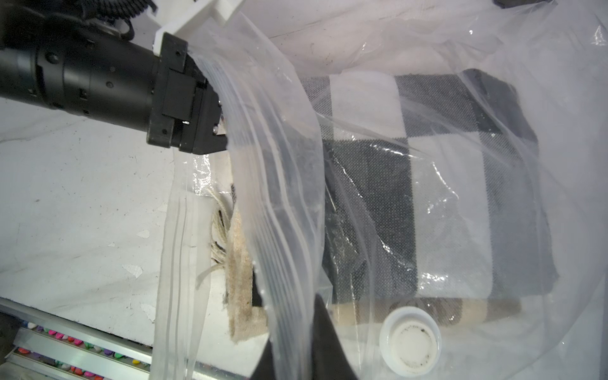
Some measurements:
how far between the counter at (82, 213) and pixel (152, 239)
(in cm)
11.0 cm

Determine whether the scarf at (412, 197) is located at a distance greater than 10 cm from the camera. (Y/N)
Y

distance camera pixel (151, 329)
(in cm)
28.4 cm

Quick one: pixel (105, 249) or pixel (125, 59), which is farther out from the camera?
pixel (105, 249)

